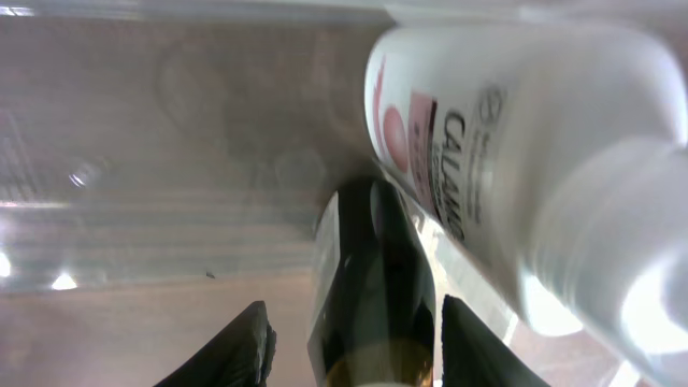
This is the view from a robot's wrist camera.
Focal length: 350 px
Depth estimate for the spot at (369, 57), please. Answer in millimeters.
Roughly 136 millimeters.
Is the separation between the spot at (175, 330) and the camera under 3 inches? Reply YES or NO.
NO
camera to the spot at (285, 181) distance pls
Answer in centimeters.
About 15.4 centimeters from the camera.
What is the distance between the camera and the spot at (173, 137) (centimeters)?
Depth: 13.8 centimeters.
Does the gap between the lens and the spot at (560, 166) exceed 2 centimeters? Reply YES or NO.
YES
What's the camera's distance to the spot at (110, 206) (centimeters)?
Maybe 14.5 centimeters.
